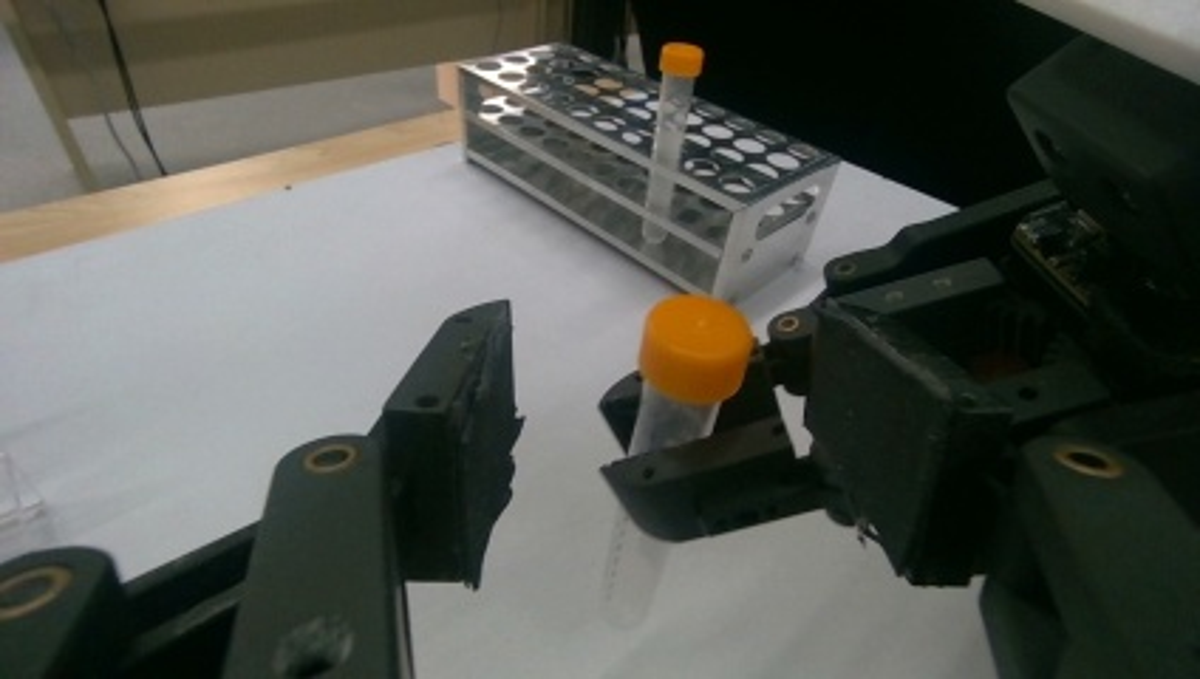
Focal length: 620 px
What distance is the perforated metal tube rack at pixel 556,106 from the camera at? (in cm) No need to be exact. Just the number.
38
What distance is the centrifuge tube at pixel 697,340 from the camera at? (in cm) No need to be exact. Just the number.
11
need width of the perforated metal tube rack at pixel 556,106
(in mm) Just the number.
92
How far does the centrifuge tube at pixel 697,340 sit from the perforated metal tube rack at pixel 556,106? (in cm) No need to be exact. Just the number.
31
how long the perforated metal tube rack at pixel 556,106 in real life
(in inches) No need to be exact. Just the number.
10
